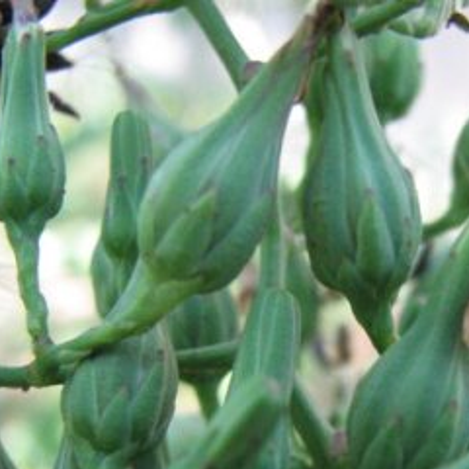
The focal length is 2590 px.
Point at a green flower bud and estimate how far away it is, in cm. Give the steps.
Pixel: (208, 200)
Endpoints: (83, 352), (313, 20)
Apparent span = √((313 - 83)² + (352 - 20)²) = 404 px
Real span ≈ 1.6 cm
Distance = focal length · real span / apparent span = 2590 · 1.6 / 404 = 10.3 cm
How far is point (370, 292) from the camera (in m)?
0.107
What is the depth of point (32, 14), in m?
0.111
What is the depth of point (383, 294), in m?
0.107
